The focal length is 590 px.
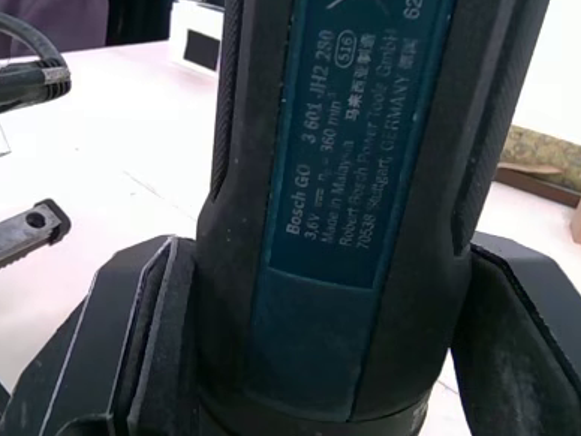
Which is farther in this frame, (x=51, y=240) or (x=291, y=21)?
(x=51, y=240)

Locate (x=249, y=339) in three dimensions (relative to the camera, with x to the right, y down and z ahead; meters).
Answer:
(-0.005, 0.016, 0.076)

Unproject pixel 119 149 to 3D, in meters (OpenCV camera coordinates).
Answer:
(-0.143, -0.058, 0.480)

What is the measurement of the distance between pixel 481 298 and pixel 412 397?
17 mm

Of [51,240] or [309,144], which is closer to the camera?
[309,144]

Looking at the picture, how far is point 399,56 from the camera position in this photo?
6.1 cm

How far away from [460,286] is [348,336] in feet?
0.051

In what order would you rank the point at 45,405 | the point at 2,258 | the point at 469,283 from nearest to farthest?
the point at 45,405 < the point at 469,283 < the point at 2,258

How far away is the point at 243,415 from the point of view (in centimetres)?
8.3

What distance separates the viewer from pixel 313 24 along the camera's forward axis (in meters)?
0.061

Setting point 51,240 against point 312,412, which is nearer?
point 312,412

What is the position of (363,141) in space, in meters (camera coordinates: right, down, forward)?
(0.008, -0.008, 0.064)

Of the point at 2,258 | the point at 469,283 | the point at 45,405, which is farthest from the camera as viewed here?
the point at 2,258

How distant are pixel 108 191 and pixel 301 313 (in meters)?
0.365

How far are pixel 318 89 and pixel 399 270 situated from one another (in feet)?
0.076

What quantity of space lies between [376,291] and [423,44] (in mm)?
28

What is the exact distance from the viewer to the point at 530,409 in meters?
0.068

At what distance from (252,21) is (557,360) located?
0.048 metres

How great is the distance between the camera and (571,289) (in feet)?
0.243

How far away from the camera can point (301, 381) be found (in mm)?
77

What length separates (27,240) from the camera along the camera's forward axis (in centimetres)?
16.0

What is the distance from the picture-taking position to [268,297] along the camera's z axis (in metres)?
0.072

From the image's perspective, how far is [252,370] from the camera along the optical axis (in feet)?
0.257
